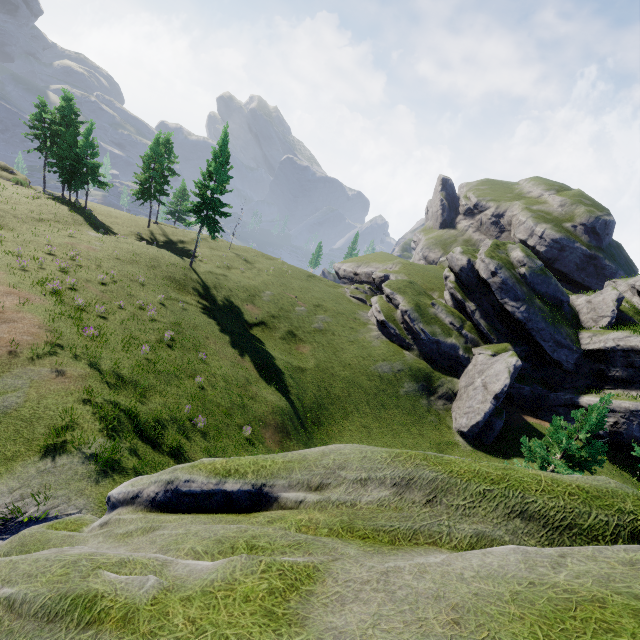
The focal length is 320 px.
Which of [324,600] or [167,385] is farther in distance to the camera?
[167,385]

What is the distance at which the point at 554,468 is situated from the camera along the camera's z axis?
16.4 metres

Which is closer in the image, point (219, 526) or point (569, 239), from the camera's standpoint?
point (219, 526)

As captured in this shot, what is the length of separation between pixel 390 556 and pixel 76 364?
1626cm

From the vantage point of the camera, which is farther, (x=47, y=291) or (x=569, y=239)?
(x=569, y=239)

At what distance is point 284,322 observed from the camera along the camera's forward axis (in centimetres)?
3662

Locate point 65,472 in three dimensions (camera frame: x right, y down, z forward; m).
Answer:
(-7.62, 4.57, 9.59)

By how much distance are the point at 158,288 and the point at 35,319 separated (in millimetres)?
13003

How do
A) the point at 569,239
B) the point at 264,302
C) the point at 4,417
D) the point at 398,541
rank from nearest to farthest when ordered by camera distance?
the point at 398,541, the point at 4,417, the point at 264,302, the point at 569,239

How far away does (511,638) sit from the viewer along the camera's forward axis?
1.62 meters

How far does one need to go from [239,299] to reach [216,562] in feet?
114

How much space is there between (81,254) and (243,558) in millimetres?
33186

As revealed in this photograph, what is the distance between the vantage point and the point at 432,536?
2943 millimetres

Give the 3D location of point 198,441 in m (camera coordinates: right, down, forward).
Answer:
(-5.85, 5.85, 15.41)

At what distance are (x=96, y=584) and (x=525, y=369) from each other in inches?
1618

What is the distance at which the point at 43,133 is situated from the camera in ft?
141

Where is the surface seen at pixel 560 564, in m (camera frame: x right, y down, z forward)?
(1.55, 1.58, 2.06)

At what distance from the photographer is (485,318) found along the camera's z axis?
38.4m

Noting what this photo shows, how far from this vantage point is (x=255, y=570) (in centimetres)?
249

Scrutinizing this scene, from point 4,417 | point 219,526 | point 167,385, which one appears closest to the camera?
point 219,526

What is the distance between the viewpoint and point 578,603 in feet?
5.74

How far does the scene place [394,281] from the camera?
4478cm

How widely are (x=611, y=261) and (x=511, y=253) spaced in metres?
28.0
